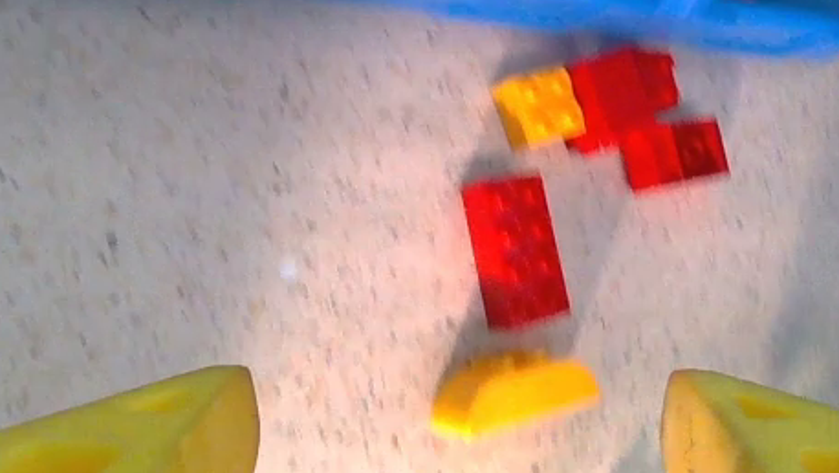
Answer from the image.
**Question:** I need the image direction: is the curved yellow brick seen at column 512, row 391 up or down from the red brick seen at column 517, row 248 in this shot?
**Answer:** down

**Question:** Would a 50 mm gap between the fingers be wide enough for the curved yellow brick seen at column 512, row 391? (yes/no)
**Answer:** Yes.

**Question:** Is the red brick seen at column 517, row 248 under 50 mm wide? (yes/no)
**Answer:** Yes.

